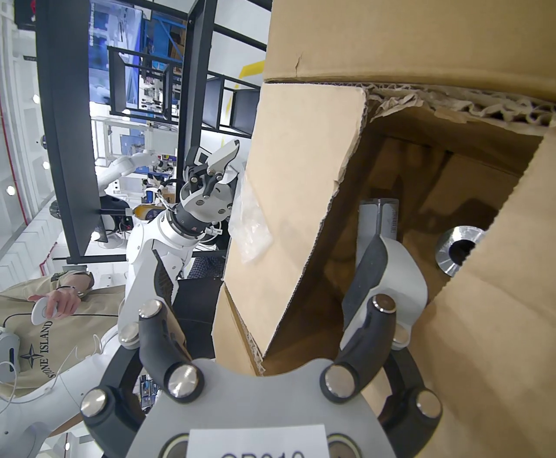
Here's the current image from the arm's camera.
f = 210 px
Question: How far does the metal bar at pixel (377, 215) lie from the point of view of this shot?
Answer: roughly 8.3 in

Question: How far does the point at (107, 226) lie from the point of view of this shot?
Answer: roughly 52.3 in

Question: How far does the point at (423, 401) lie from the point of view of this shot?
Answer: roughly 2.4 in

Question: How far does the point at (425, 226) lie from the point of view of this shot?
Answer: roughly 8.1 in

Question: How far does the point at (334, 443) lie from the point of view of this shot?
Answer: roughly 1.8 in

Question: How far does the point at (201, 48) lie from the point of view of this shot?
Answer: roughly 18.8 in

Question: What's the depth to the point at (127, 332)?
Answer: roughly 2.9 in

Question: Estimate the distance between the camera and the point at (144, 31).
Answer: roughly 85.1 in

